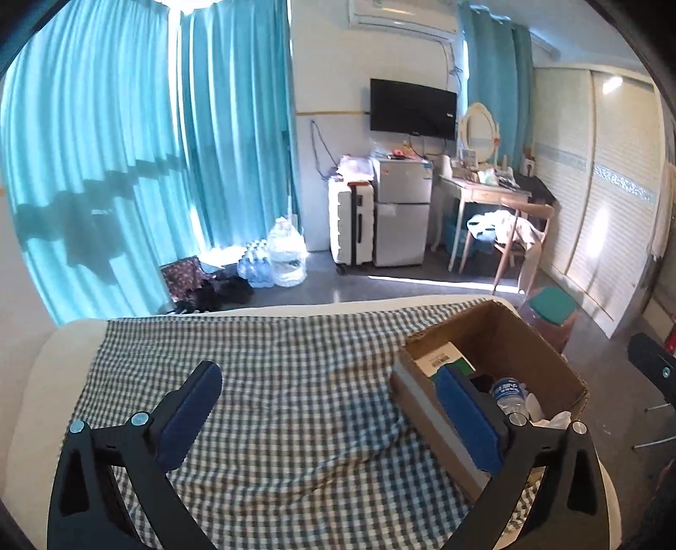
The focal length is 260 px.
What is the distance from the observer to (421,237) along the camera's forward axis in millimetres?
1888

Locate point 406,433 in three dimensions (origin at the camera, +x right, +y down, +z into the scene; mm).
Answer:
(120, 266, 373)

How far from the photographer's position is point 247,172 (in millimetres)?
1918

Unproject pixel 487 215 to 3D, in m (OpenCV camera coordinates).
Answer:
(1.029, -0.417, 1.551)

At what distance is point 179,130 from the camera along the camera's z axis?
61.08 inches

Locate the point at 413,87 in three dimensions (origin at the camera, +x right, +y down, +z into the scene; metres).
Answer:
(0.588, -1.433, 1.552)

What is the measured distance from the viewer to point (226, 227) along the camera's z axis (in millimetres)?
2128

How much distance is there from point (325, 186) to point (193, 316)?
64.75 inches

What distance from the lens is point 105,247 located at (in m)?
0.86

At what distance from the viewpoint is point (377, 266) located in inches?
78.13

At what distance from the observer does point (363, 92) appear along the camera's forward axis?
5.291 ft

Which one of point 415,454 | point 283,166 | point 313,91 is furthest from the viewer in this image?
point 283,166

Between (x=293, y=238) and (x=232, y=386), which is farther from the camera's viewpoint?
(x=293, y=238)

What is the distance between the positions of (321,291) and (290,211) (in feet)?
2.56

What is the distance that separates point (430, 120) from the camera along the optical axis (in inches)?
67.08

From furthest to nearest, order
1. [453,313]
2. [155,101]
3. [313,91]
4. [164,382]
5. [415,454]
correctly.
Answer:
[313,91] > [155,101] > [453,313] > [164,382] > [415,454]

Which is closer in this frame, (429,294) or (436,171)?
(429,294)

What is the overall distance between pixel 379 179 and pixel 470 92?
1243mm

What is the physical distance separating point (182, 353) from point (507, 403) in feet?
2.11

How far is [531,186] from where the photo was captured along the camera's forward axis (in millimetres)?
1729

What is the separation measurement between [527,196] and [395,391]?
205.9cm

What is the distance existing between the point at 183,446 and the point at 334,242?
1867 mm

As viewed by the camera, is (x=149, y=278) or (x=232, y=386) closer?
(x=232, y=386)
